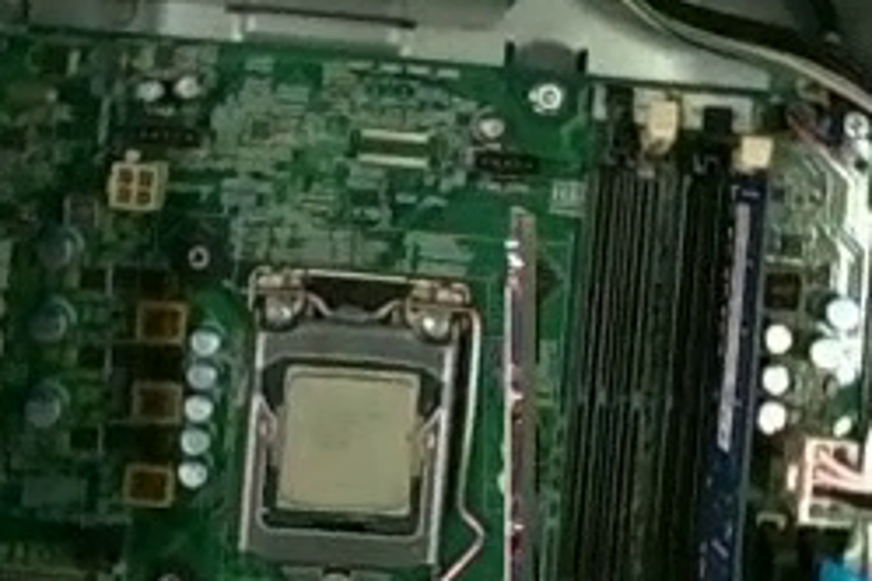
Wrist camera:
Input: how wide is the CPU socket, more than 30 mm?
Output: yes
